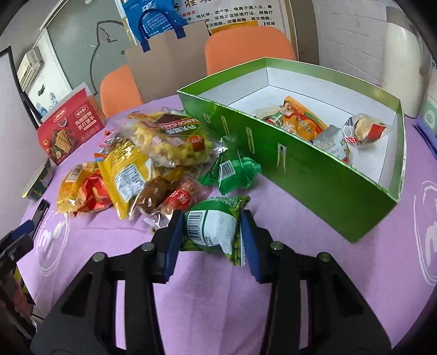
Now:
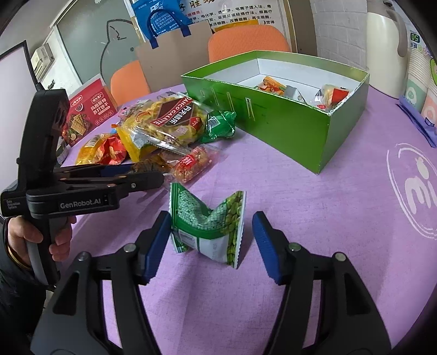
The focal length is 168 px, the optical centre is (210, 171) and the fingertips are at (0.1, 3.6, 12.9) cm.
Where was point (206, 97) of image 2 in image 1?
[212, 122]
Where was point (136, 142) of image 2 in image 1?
[122, 191]
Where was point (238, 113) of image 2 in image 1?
[257, 154]
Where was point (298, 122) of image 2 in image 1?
[350, 192]
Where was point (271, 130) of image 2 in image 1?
[305, 187]
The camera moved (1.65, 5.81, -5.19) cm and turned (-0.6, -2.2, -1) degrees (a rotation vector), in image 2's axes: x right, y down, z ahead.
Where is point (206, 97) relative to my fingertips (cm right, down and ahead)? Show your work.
Match in image 1: (212, 122)
Lens distortion: too large to triangulate
Depth ~ 24.5 cm
Right of the camera ~ -0.6 cm
Down from the camera ~ -11.7 cm
From the fingertips = (right, down, depth) - fingertips = (-0.6, -11.7, 24.5) - (0.1, 3.6, 12.9) = (-0.7, -15.3, 11.6) cm
Would the fingertips close on that exact spot? no
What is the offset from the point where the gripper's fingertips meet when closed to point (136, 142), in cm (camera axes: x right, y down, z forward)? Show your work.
Match in image 1: (122, 191)
Lens distortion: too large to triangulate
Depth ~ 21.9 cm
Right of the camera ~ -10.5 cm
Down from the camera ~ -4.1 cm
From the fingertips = (right, down, depth) - fingertips = (-10.5, -4.1, 21.9) - (0.1, 3.6, 12.9) = (-10.6, -7.7, 9.0) cm
Would the fingertips close on that exact spot? no
